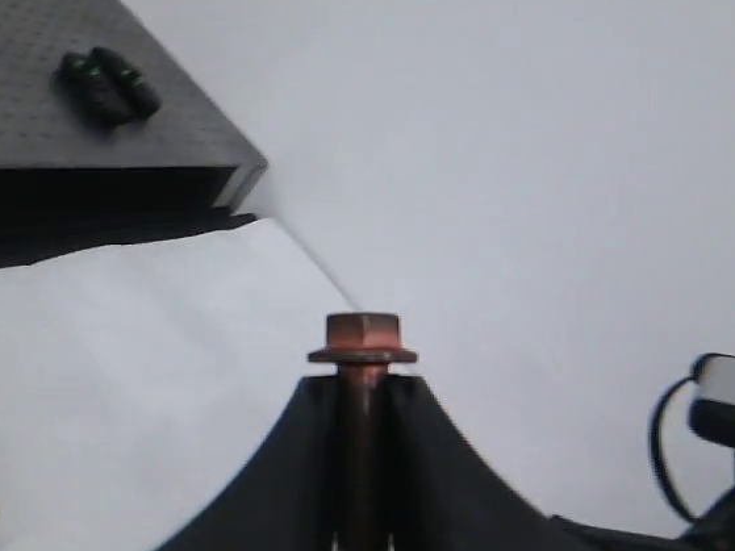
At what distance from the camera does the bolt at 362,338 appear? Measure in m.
0.110 m

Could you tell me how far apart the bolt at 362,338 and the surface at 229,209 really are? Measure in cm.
79.0 cm

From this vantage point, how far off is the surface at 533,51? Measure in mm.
693 mm

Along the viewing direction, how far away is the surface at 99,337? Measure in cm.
54.3 cm

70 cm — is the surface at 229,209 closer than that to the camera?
nope

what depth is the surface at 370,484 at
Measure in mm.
107 mm

